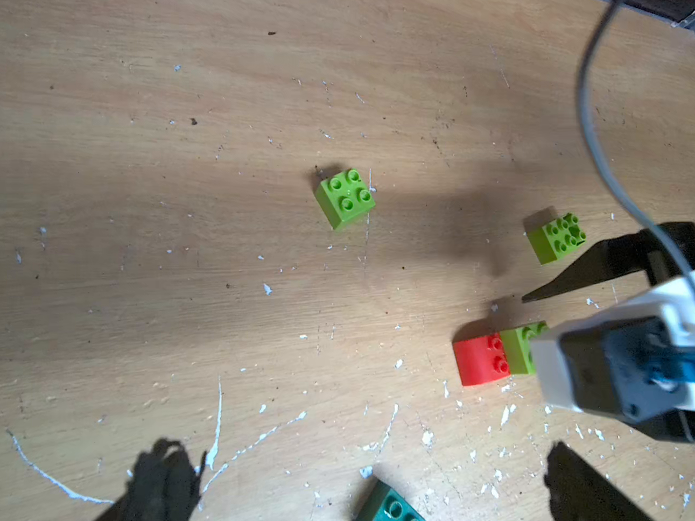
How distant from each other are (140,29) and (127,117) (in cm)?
6.8

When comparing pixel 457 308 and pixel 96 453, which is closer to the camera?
pixel 96 453

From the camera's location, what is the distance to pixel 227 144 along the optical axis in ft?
0.876

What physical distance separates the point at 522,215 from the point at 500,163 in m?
0.054

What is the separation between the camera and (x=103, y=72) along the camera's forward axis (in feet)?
0.824

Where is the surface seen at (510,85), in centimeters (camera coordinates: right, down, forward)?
(18.0, -18.0, 39.1)

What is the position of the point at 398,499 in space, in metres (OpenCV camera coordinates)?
(0.032, 0.141, 0.227)

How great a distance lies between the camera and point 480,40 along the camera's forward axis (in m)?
0.393

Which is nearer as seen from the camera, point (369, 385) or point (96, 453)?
point (96, 453)

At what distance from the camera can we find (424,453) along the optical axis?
0.258m

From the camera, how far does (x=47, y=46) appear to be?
24.4cm

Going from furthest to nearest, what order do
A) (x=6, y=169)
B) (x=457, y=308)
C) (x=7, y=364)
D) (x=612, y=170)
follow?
(x=612, y=170)
(x=457, y=308)
(x=6, y=169)
(x=7, y=364)

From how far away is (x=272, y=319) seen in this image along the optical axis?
0.246m

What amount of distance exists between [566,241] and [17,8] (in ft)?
1.471

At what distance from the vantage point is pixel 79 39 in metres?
0.251

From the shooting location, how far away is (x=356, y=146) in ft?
0.996

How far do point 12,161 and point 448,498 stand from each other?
0.344m

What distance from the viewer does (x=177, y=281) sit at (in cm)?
23.4

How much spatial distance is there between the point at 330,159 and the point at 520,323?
0.212 metres

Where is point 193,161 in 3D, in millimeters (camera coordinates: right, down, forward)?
(-106, -64, 256)

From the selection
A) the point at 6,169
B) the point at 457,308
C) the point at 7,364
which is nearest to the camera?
the point at 7,364

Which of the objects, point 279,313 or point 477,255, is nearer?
point 279,313

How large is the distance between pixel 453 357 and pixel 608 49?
0.484 m
